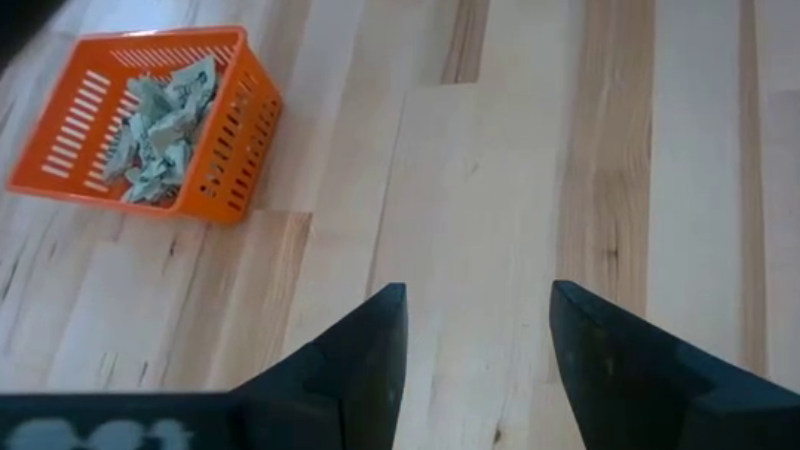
<question>How much lateral travel brings the tool tip in line with the orange tray at column 58, row 171? Roughly is fine. Answer in a sentence.</question>
<answer>The lateral move that lines the hand up with the orange tray at column 58, row 171 is 26 cm left.</answer>
<question>Would moving the gripper 9 cm in its pointing direction leave it still before the orange tray at column 58, row 171?</question>
<answer>yes</answer>
